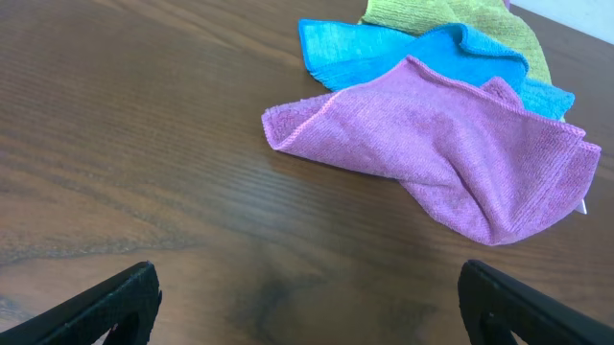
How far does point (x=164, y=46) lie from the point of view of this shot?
Approximately 0.262 metres.

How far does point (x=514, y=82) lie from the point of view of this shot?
Approximately 0.291 metres.

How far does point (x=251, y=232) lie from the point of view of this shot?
Approximately 0.200 metres.

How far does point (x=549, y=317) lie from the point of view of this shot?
Approximately 0.062 metres.

